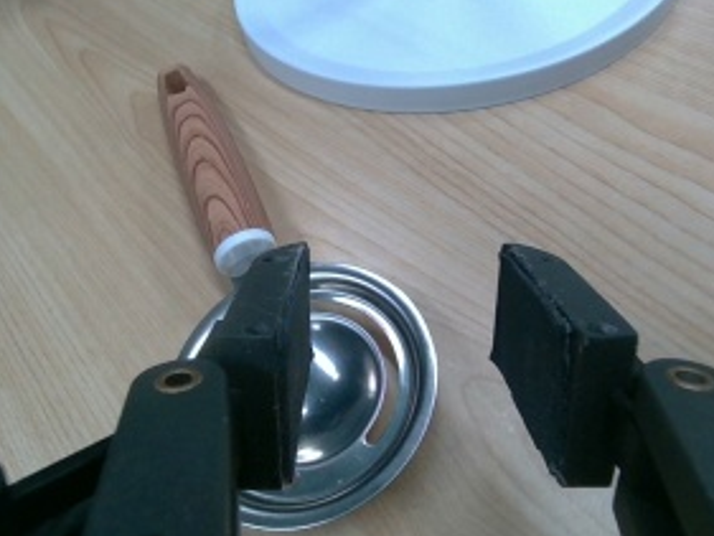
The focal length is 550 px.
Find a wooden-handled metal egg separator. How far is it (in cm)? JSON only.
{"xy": [372, 389], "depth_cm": 14.7}
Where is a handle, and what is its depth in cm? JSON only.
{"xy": [222, 191], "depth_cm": 17.9}
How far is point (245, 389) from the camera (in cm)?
7.4
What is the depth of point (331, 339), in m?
0.154
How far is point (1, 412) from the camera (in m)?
0.170
